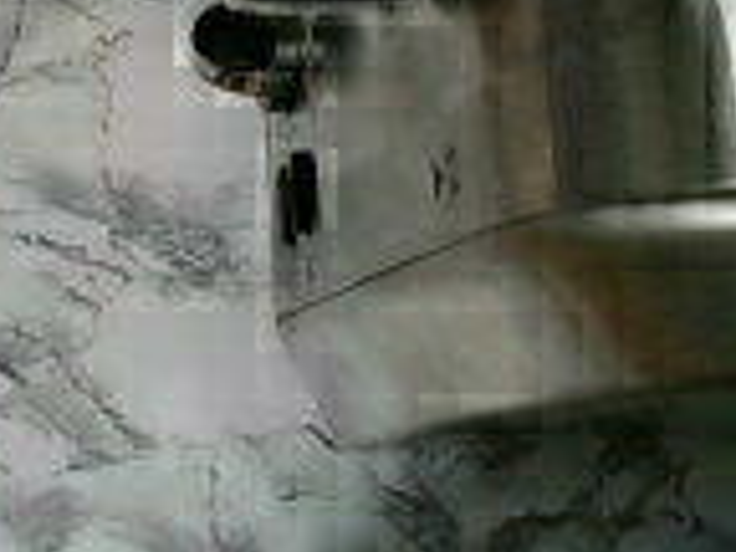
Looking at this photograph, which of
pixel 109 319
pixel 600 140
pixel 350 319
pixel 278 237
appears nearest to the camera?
pixel 600 140

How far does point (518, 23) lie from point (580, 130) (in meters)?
0.017

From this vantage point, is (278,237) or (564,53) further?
(278,237)

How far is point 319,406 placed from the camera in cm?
32.4

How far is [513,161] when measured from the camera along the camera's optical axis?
20.2cm

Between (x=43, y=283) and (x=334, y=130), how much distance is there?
0.319ft

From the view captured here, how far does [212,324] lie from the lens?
35.2 centimetres

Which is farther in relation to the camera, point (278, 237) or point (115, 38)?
point (115, 38)

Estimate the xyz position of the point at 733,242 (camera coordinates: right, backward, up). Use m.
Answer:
(0.041, -0.188, 0.004)

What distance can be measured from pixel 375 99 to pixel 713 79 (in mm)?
73

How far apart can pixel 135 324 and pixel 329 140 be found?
86 mm

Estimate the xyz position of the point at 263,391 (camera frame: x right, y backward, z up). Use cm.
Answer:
(-2.3, -35.3, -2.5)

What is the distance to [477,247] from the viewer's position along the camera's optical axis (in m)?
0.212

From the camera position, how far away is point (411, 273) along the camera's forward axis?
0.237 m

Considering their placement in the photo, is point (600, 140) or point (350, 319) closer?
point (600, 140)

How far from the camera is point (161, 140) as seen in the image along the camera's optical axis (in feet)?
1.160

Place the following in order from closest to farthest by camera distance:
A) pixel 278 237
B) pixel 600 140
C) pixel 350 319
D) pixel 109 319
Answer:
1. pixel 600 140
2. pixel 350 319
3. pixel 278 237
4. pixel 109 319

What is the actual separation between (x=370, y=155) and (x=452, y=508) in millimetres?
129

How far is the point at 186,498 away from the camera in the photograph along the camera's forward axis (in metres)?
0.346

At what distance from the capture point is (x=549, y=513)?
36.4cm

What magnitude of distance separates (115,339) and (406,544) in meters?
0.077

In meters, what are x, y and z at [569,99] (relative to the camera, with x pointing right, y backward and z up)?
(0.024, -0.195, 0.021)

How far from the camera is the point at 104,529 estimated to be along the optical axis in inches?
13.44
